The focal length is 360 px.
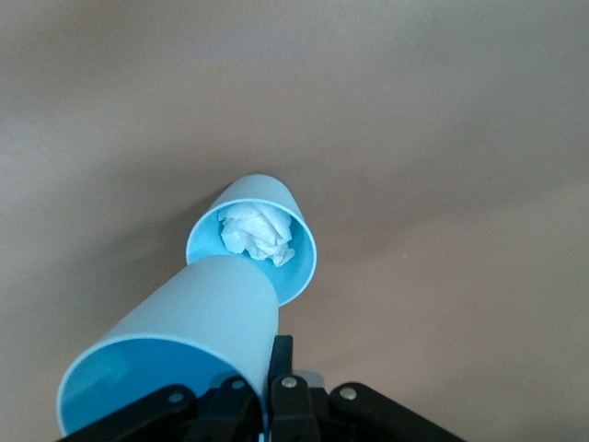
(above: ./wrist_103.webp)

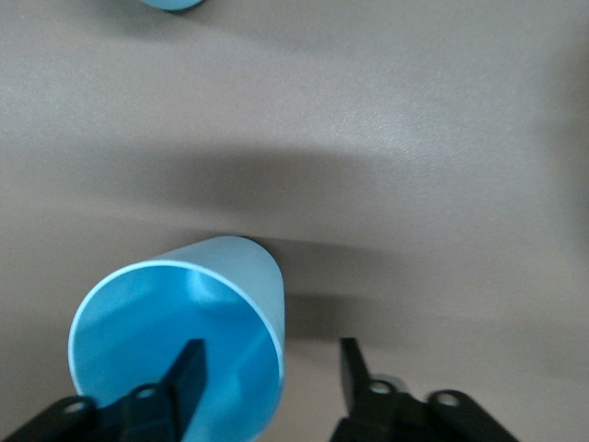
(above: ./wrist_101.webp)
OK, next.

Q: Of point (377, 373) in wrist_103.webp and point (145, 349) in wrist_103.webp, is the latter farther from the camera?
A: no
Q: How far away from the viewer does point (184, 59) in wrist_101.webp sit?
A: around 182 mm
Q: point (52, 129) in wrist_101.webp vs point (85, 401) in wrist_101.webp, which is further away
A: point (52, 129) in wrist_101.webp
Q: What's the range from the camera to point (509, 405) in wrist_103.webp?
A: around 388 mm
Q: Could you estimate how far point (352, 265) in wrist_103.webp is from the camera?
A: around 302 mm
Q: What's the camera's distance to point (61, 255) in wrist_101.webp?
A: around 210 mm
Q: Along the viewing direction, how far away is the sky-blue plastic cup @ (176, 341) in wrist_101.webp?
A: around 181 mm
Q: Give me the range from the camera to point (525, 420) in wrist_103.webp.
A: around 401 mm
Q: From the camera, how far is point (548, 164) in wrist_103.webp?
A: around 272 mm
